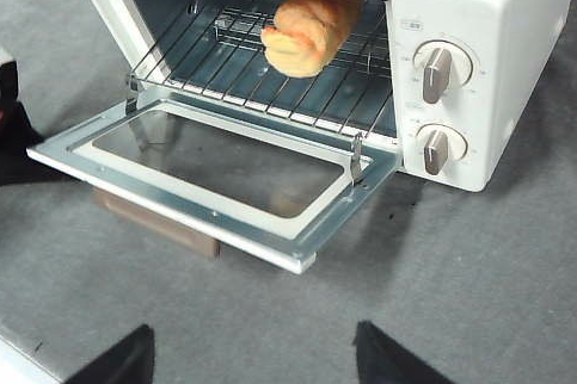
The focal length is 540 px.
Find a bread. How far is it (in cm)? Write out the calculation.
Position in the image: (308, 30)
Endpoints: (278, 7), (339, 49)
Span in the image = √((339 - 278)² + (49 - 7)²) = 74 px
Real span ≈ 5.8 cm
Depth = focal length · real span / span in the image = 540 · 5.8 / 74 = 42.3 cm
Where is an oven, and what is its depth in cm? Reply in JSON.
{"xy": [507, 0], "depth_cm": 29.0}
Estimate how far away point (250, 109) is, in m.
0.530
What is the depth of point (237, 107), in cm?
53.8
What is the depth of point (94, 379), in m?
0.094
